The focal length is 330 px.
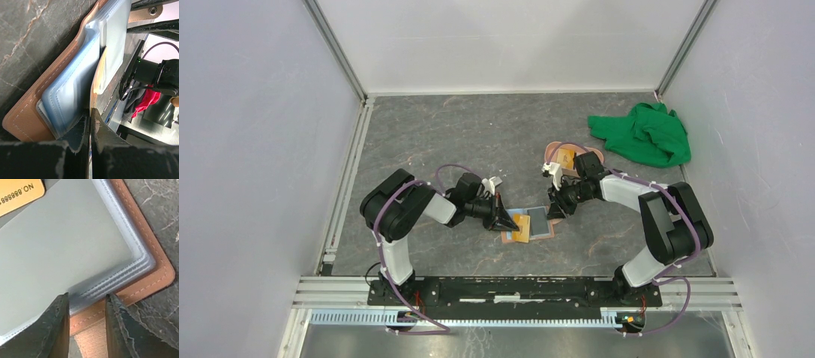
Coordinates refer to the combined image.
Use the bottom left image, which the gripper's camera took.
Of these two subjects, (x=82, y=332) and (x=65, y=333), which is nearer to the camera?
(x=65, y=333)

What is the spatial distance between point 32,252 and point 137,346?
0.285ft

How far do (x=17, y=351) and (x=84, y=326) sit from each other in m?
0.081

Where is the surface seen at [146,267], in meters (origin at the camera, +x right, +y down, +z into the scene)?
(0.024, 0.000, 0.138)

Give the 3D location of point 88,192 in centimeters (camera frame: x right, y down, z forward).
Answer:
(-0.1, -3.3, 14.2)

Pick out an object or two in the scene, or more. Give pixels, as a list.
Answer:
- clear sleeves (51, 247)

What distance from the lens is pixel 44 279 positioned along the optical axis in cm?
15.6

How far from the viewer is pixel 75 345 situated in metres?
0.171

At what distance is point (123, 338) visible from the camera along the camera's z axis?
0.092 meters

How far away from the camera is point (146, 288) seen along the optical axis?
14.5cm

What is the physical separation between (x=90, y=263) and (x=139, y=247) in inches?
0.91

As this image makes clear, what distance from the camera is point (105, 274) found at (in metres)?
0.143

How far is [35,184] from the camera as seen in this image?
151 millimetres

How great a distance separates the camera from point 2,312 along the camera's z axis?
16.9cm

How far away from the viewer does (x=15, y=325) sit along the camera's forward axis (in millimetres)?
166

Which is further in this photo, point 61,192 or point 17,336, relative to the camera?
point 61,192

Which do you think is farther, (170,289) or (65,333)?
(170,289)

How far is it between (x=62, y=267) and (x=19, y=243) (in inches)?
1.01
